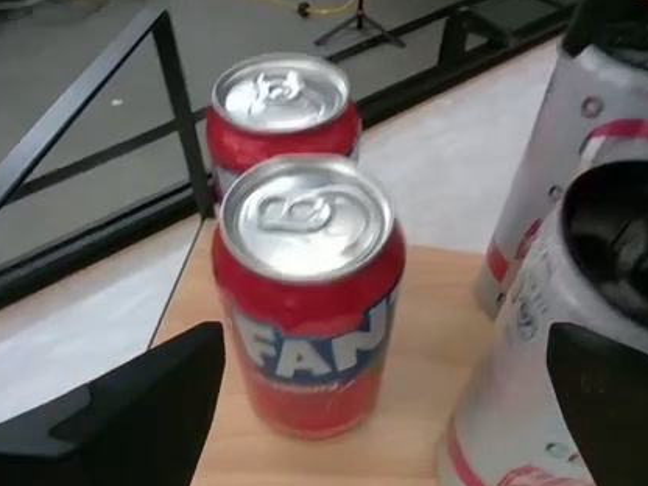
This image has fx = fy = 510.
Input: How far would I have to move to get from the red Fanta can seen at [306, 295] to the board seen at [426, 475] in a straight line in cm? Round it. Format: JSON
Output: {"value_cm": 13}
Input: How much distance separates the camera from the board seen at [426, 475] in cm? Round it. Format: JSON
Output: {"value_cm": 22}
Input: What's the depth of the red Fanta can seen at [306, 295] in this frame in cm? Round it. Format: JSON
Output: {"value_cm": 15}
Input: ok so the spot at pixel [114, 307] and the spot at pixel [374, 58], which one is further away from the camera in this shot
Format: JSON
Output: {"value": "spot at pixel [374, 58]"}
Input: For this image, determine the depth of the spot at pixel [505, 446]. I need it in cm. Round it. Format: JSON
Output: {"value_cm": 15}
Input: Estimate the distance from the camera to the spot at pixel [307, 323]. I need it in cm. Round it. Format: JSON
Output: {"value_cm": 15}
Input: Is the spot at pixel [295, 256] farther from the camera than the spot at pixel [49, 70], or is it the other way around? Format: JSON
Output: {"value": "spot at pixel [49, 70]"}
